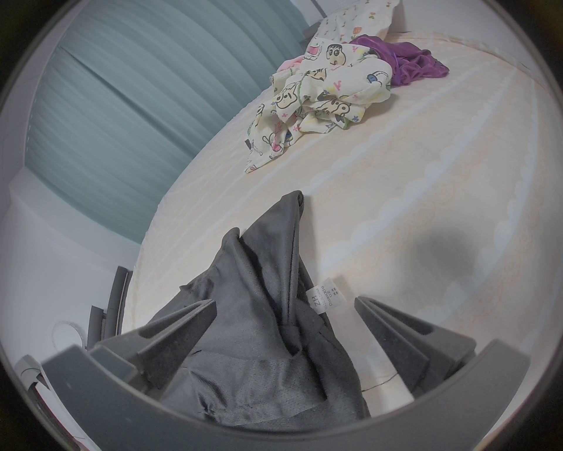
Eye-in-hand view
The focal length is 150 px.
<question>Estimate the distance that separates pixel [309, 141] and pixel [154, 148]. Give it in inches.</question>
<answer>65.5 inches</answer>
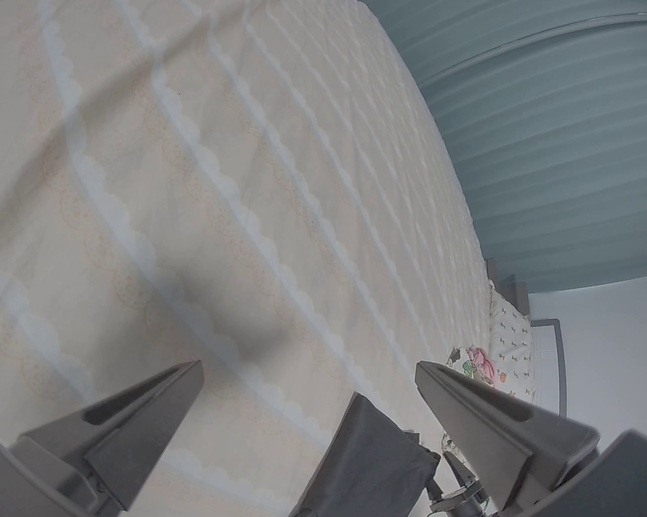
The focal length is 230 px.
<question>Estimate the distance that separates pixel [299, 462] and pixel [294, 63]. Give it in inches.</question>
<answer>17.7 inches</answer>
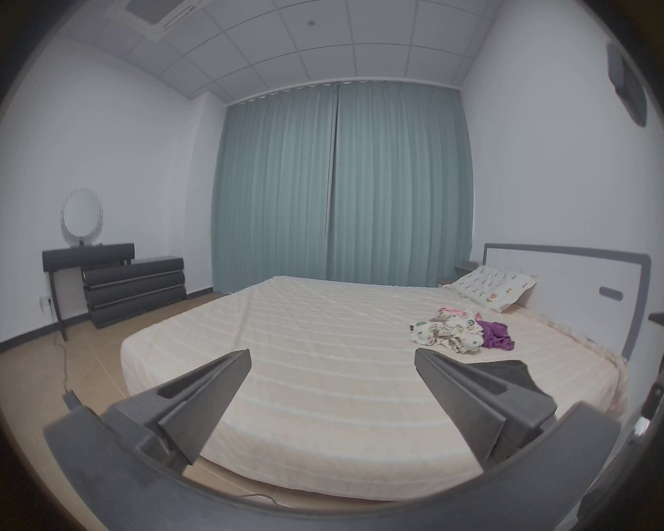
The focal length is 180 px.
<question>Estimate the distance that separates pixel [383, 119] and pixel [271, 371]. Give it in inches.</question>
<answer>98.2 inches</answer>
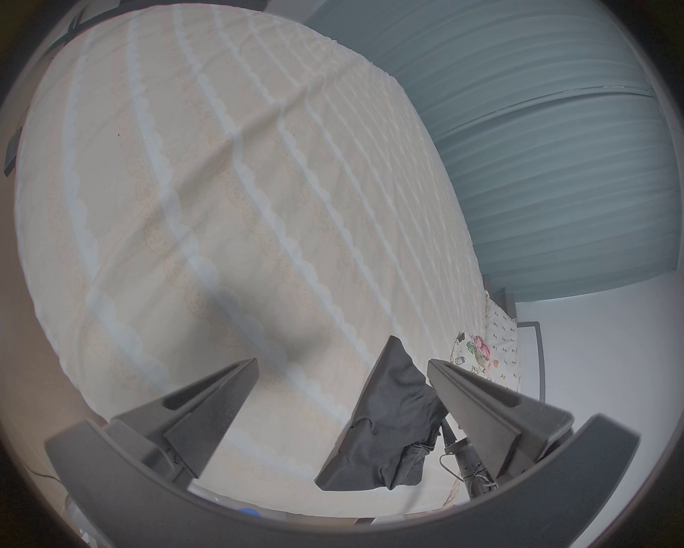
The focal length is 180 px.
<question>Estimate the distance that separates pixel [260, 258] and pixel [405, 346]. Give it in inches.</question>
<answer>10.6 inches</answer>
